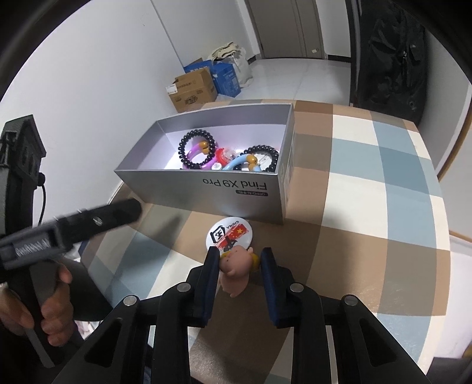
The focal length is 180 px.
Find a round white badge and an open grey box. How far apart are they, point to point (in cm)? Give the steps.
Round white badge: at (230, 232), depth ≈ 15.3 cm
Open grey box: at (207, 192), depth ≈ 14.3 cm
Difference across the image ≈ 3.8 cm
Depth difference = 15.3 - 14.3 = 1.0 cm
Total distance = √(difference across the image² + depth difference²) = √(3.8² + 1.0²) = 3.9 cm
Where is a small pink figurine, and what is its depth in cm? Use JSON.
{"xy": [237, 274], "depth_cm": 11.1}
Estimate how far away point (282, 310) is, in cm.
6.6
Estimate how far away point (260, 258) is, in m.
0.117
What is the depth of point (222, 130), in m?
0.201
